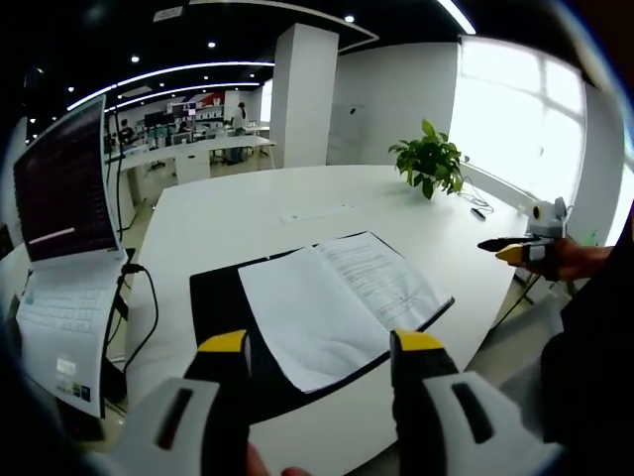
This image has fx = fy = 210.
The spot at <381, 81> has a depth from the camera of 95.4 in.
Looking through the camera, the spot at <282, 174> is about 41.5 in away.
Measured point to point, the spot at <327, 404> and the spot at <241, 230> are 18.8 in apart.
